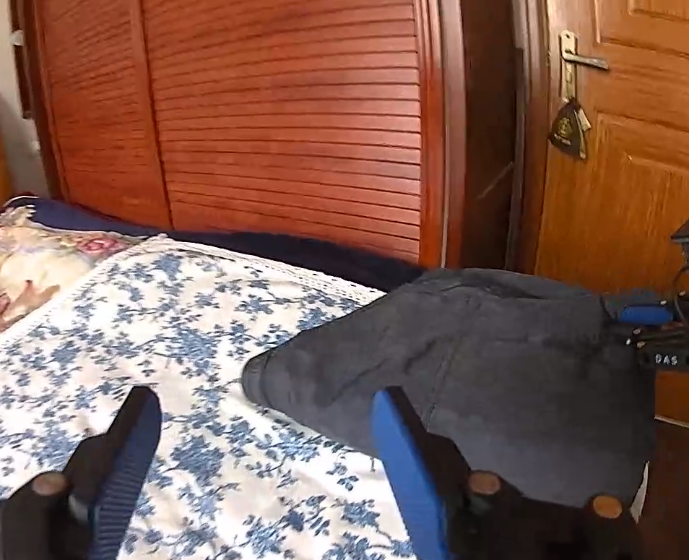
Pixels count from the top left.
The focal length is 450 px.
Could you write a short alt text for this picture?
A gripper reaches over a bed with a dark grey garment lying on a floral cover, in front of a slatted wooden wardrobe.

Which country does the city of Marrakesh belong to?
Marrakesh is in Morocco.

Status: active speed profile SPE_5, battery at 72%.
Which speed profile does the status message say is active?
SPE_5

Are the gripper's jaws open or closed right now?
The gripper is open, with a wide gap between its two jaws.

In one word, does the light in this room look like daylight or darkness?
Daylight

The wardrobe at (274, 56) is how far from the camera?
Looks like 73.8 cm.

